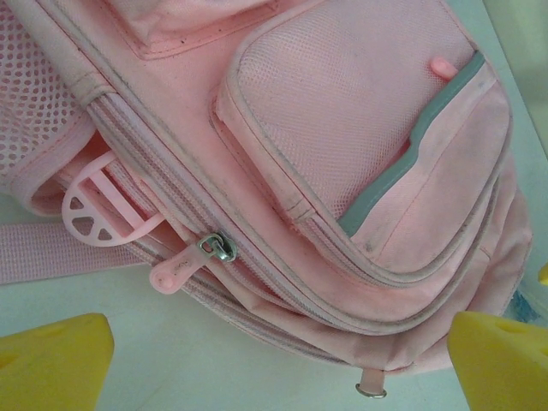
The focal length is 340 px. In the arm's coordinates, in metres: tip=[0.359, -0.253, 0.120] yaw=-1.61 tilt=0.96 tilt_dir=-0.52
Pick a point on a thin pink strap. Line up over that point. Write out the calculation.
Thin pink strap: at (37, 252)
Spot straight below the gripper: (174, 332)
Gap right in the image: about -0.066 m
Gap up in the image: about 0.033 m
Image right, in the arm's axes = (cos(yaw), sin(yaw)) = (cos(-1.61), sin(-1.61)) = (-0.039, -0.999)
Image up, in the arm's axes = (-sin(yaw), cos(yaw)) = (0.999, -0.039)
Move = gap right * image right + gap up * image up = -0.066 * (-0.039, -0.999) + 0.033 * (0.999, -0.039) = (0.036, 0.065) m
Goal = tip + move = (0.359, -0.253) + (0.036, 0.065) = (0.395, -0.188) m
Length of the move = sqrt(0.036^2 + 0.065^2) = 0.074 m
Already lined up (within 0.02 m)? 0.074 >= 0.02, so no
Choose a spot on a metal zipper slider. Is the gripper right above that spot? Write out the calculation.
Metal zipper slider: at (172, 273)
Spot straight below the gripper: (174, 332)
Gap right in the image: about -0.016 m
Gap up in the image: about 0.022 m
Image right, in the arm's axes = (cos(yaw), sin(yaw)) = (cos(-1.61), sin(-1.61)) = (-0.039, -0.999)
Image up, in the arm's axes = (-sin(yaw), cos(yaw)) = (0.999, -0.039)
Move = gap right * image right + gap up * image up = -0.016 * (-0.039, -0.999) + 0.022 * (0.999, -0.039) = (0.023, 0.015) m
Goal = tip + move = (0.359, -0.253) + (0.023, 0.015) = (0.382, -0.238) m
Length of the move = sqrt(0.023^2 + 0.015^2) = 0.027 m
Lined up (within 0.02 m)? 0.027 >= 0.02, so no
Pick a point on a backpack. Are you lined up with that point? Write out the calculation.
Backpack: at (301, 158)
Spot straight below the gripper: (174, 332)
Gap right in the image: about 0.025 m
Gap up in the image: about 0.070 m
Image right, in the arm's axes = (cos(yaw), sin(yaw)) = (cos(-1.61), sin(-1.61)) = (-0.039, -0.999)
Image up, in the arm's axes = (-sin(yaw), cos(yaw)) = (0.999, -0.039)
Move = gap right * image right + gap up * image up = 0.025 * (-0.039, -0.999) + 0.070 * (0.999, -0.039) = (0.069, -0.028) m
Goal = tip + move = (0.359, -0.253) + (0.069, -0.028) = (0.428, -0.281) m
Length of the move = sqrt(0.069^2 + (-0.028)^2) = 0.074 m
Lined up (within 0.02 m)? 0.074 >= 0.02, so no
